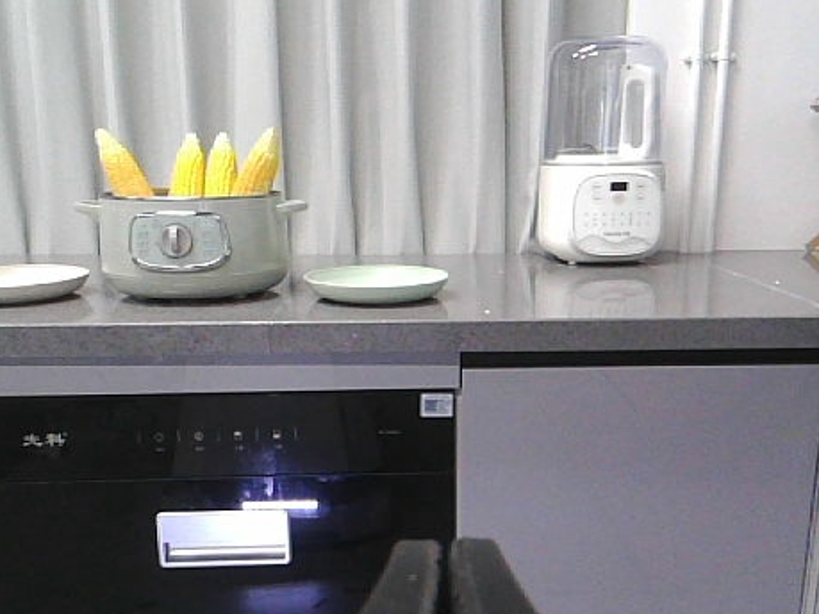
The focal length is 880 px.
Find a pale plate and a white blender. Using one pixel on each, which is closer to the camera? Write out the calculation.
Pale plate: at (382, 291), depth ≈ 111.9 cm
White blender: at (600, 172), depth ≈ 144.0 cm
Compare the depths: 111.9 < 144.0
Closer: pale plate
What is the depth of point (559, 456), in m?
1.115
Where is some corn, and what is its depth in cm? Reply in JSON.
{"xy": [124, 172], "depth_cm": 118.3}
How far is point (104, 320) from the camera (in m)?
1.056
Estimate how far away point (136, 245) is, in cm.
110.6
